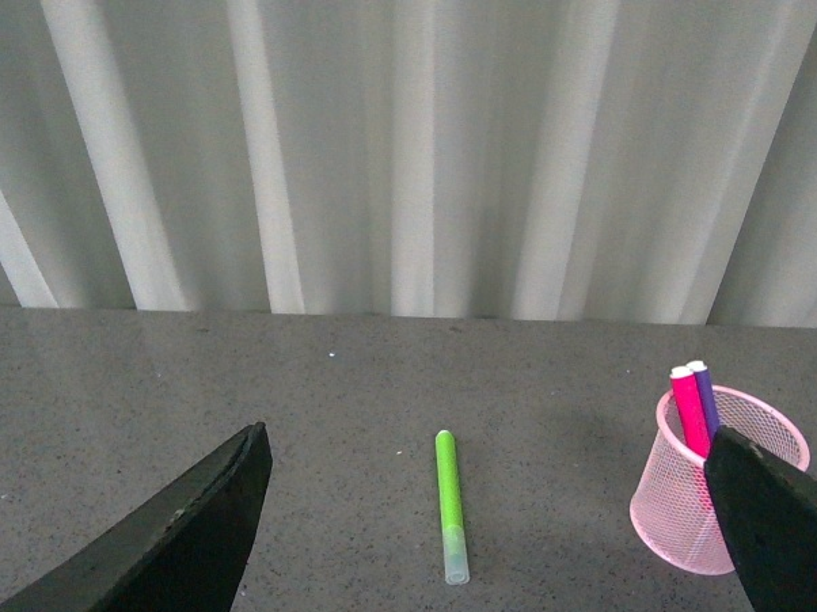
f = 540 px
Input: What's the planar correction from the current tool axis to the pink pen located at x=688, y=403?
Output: 152 mm to the right / 139 mm down
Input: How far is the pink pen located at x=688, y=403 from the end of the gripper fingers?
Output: 285 mm
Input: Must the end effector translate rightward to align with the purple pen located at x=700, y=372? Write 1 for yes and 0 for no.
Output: 1
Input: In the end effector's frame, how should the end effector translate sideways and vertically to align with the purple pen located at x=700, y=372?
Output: 156 mm to the right / 118 mm down
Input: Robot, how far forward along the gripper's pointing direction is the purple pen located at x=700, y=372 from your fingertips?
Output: 199 mm
